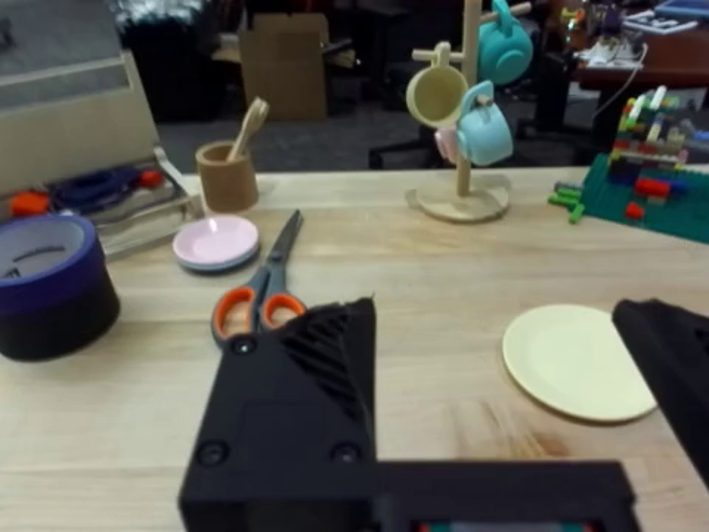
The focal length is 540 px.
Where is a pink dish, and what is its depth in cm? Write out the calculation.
Location: (216, 241)
Edge pixels: (173, 247), (257, 233)
Size in the image = sqrt((257 - 173)**2 + (247 - 233)**2) = 85 px
True size ~ 7.9 cm
Depth = focal length * true size / size in the image = 540 * 7.9 / 85 = 50.2 cm
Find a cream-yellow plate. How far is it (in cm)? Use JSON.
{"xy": [566, 356], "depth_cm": 40.6}
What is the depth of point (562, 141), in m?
2.781
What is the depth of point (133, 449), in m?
0.346
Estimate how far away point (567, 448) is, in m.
0.343
